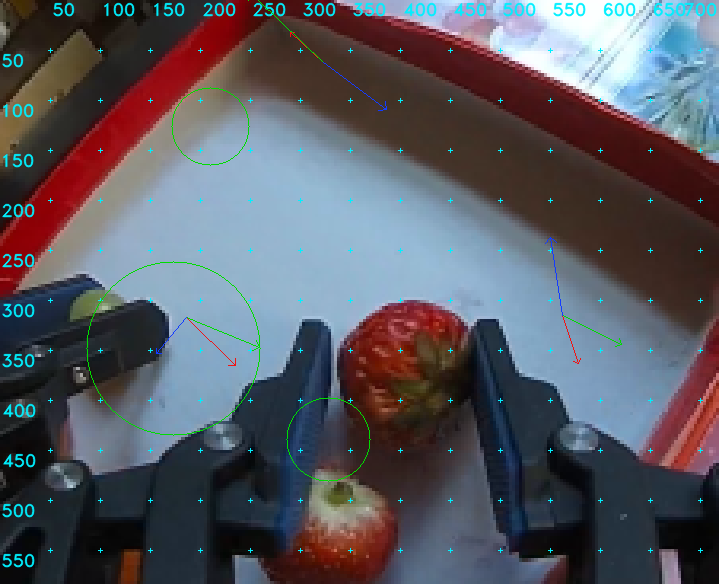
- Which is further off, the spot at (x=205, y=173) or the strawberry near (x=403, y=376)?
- the spot at (x=205, y=173)
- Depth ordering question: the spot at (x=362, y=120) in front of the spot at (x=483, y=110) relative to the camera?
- no
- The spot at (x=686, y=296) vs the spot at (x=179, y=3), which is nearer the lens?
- the spot at (x=686, y=296)
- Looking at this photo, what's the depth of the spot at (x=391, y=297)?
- 14.2 cm
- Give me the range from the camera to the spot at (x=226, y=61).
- 19.4 cm
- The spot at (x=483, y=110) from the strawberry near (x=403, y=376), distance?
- 8.5 cm
